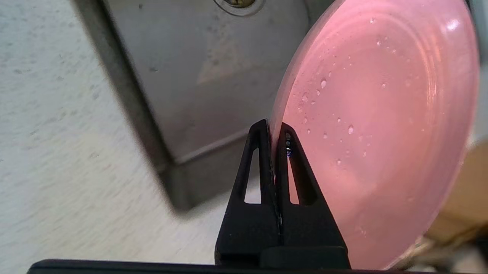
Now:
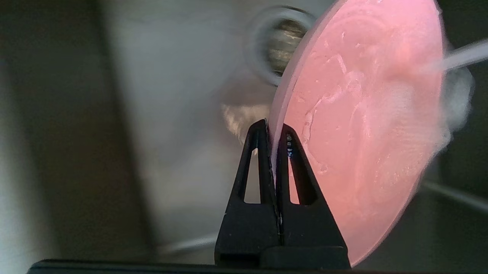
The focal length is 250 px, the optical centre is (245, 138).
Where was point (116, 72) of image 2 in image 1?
[109, 19]
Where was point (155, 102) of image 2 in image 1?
[145, 40]
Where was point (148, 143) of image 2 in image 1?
[146, 74]
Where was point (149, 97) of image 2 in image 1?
[140, 37]
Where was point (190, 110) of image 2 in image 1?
[174, 43]
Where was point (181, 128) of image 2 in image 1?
[170, 58]
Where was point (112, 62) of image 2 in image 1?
[104, 11]
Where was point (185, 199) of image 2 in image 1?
[186, 116]
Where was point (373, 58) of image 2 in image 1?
out of view
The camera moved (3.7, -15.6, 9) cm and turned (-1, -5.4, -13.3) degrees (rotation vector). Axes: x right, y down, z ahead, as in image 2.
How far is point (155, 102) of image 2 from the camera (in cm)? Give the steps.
Match in image 1: (145, 40)
Lens distortion: small
With the camera's turn undone = (145, 40) rotated by (1, 5.4, 13.3) degrees = (195, 20)
Disparity in y = 20 - 102 = -82 px
Pixels from centre = 20 - 138 = -118 px
Depth = (focal length * move down - pixels from centre * move ahead) / disparity = (250 * (-15.6) - (-118) * 9) / (-82) = (-3900 - (-1062)) / (-82) = -2838 / (-82) = 34.6 cm
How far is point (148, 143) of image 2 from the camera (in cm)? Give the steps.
Match in image 1: (146, 74)
Lens distortion: small
With the camera's turn undone = (146, 74) rotated by (1, 5.4, 13.3) degrees = (189, 53)
Disparity in y = 53 - 143 = -90 px
Pixels from centre = 53 - 138 = -85 px
Depth = (focal length * move down - pixels from centre * move ahead) / disparity = (250 * (-15.6) - (-85) * 9) / (-90) = (-3900 - (-765)) / (-90) = -3135 / (-90) = 34.8 cm
